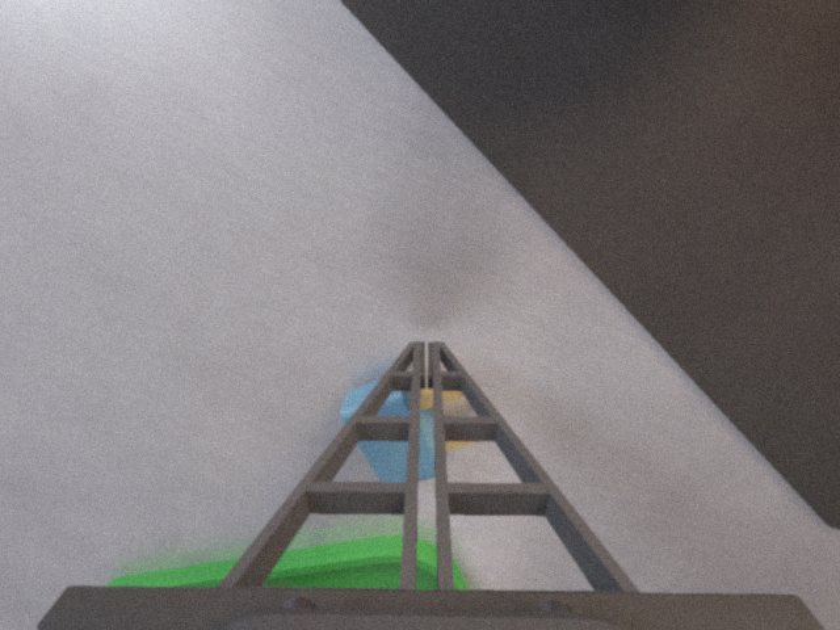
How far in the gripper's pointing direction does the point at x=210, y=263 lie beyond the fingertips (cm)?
Looks like 1.6 centimeters.
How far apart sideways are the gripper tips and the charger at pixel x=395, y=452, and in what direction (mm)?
It's 12 millimeters left.
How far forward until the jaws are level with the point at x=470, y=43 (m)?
0.011 meters more.
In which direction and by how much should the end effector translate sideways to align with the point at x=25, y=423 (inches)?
About 7.5 inches left, I think.
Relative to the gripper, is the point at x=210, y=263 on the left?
yes
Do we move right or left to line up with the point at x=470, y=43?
Hmm, right.
